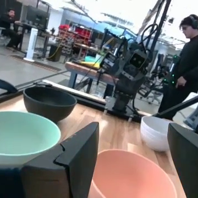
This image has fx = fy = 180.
The approach depth from the fingertips to the peach bowl @ (x=130, y=175) is about eighteen centimetres.
To aim directly at the peach bowl @ (x=130, y=175), the end effector must shift, in its own camera frame, down.
